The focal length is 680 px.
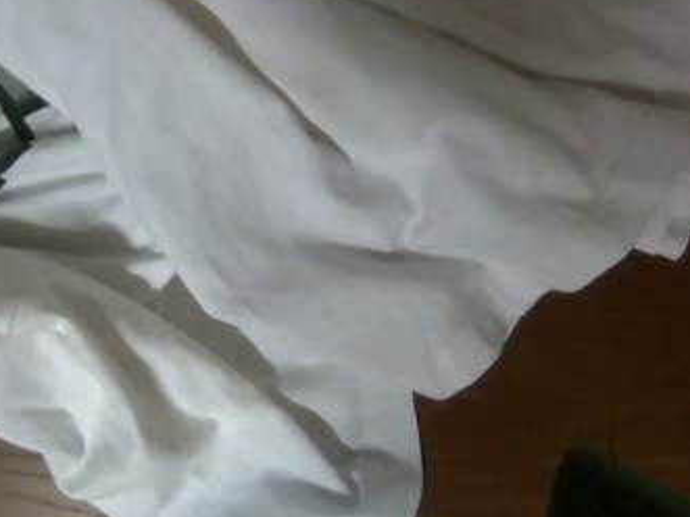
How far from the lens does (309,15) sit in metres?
0.25

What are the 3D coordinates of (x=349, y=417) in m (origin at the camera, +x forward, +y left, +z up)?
(0.289, 0.000, -0.067)

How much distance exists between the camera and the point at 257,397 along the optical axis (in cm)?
28.4

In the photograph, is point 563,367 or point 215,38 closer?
point 215,38

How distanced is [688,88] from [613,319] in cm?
9.4

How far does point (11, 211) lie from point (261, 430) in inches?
5.61

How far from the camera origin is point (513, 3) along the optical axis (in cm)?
28.3

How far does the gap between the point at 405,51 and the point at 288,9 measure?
47 millimetres

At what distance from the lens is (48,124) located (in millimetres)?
270

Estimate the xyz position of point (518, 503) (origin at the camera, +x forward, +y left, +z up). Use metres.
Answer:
(0.297, -0.069, -0.100)

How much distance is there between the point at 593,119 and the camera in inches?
10.78

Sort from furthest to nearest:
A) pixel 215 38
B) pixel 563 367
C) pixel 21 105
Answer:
1. pixel 563 367
2. pixel 21 105
3. pixel 215 38

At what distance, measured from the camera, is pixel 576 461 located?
98 millimetres

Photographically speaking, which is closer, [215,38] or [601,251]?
[215,38]

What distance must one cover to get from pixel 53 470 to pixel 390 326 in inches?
5.97

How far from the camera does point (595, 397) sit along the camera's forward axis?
0.30 metres

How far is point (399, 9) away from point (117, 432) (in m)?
0.21

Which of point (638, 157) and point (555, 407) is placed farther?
point (555, 407)

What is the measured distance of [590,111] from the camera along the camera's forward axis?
0.28 meters

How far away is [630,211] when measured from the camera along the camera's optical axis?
26.6 centimetres

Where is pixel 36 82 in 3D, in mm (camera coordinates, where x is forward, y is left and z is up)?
(248, 121, 70)

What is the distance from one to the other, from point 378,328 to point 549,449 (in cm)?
8.7

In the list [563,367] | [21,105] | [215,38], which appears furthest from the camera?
[563,367]
